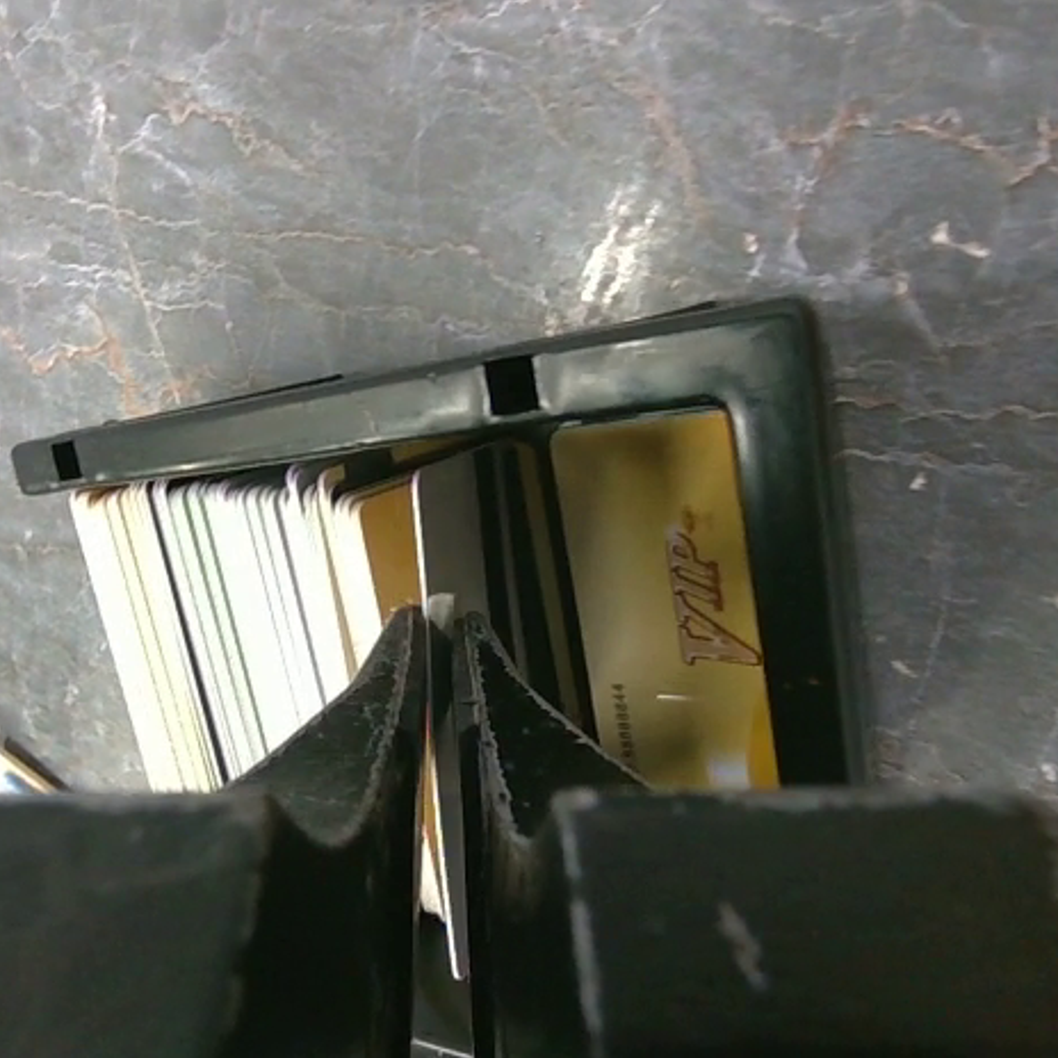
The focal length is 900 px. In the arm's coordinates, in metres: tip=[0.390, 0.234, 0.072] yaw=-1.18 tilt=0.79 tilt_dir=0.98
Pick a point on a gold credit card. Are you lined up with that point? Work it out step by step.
Gold credit card: pixel (648, 484)
Where the gripper would land if it went straight down: (537, 562)
Error right in the image ≈ 0.020 m
Error up in the image ≈ 0.017 m
Image right, in the arm's axes = (cos(yaw), sin(yaw)) = (cos(-1.18), sin(-1.18)) = (0.381, -0.925)
Image up, in the arm's axes = (-sin(yaw), cos(yaw)) = (0.925, 0.381)
Move = error right × image right + error up × image up = 0.020 × (0.381, -0.925) + 0.017 × (0.925, 0.381) = (0.023, -0.012) m
Target = tip + move = (0.390, 0.234) + (0.023, -0.012) = (0.413, 0.222) m
Length of the move = √(0.023² + (-0.012)²) = 0.026 m
Lined up (within 0.02 m)? 0.026 ≥ 0.02, so no
